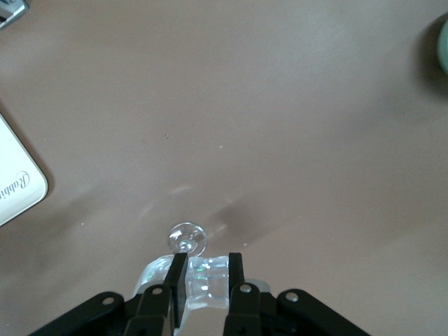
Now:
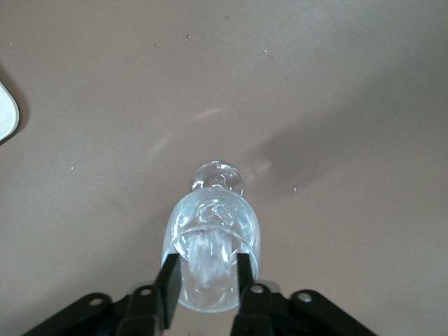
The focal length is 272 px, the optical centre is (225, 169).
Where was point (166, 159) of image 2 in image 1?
[150, 219]
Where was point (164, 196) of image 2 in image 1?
[148, 246]
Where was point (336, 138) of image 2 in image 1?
[275, 208]
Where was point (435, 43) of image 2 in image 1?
[345, 143]
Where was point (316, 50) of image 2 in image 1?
[257, 146]
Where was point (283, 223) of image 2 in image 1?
hidden
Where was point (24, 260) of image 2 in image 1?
[45, 288]
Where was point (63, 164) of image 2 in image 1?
[76, 220]
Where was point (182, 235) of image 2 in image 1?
hidden
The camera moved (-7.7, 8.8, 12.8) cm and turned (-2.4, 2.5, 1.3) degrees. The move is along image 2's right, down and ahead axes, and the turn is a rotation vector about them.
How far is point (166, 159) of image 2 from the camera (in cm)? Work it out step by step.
In image 1: (150, 219)
Lens distortion: small
With the camera's turn undone = (150, 219) rotated by (2.4, -2.5, -1.3) degrees = (139, 210)
Shift in y = 210 - 159 = 51 px
Pixels from centre = 210 - 169 = 41 px
Depth = (focal length * move down - pixels from centre * move ahead) / shift = (272 * 8.8 - 41 * 12.8) / 51 = (2393.6 - 524.8) / 51 = 1868.8 / 51 = 36.6 cm
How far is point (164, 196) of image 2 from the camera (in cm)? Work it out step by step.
In image 1: (148, 246)
Lens distortion: small
With the camera's turn undone = (148, 246) rotated by (2.4, -2.5, -1.3) degrees = (138, 237)
Shift in y = 237 - 196 = 41 px
Pixels from centre = 237 - 169 = 68 px
Depth = (focal length * move down - pixels from centre * move ahead) / shift = (272 * 8.8 - 68 * 12.8) / 41 = (2393.6 - 870.4) / 41 = 1523.2 / 41 = 37.2 cm
